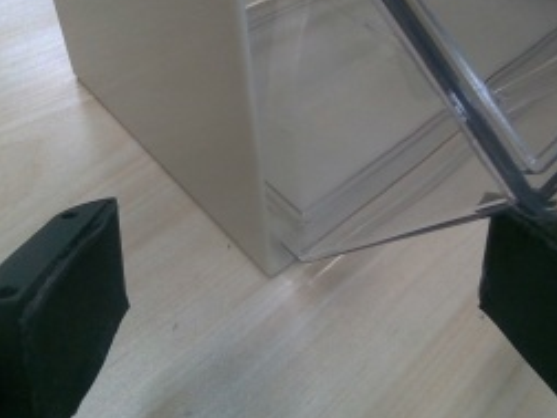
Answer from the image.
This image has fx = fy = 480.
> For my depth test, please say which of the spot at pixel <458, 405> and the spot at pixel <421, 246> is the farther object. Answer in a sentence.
Comparing the spot at pixel <421, 246> and the spot at pixel <458, 405>, the more distant object is the spot at pixel <421, 246>.
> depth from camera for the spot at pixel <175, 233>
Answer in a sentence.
In this image, the depth of the spot at pixel <175, 233> is roughly 15.9 centimeters.
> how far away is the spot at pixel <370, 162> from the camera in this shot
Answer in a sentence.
Measured from the camera, the spot at pixel <370, 162> is 18.6 centimeters away.
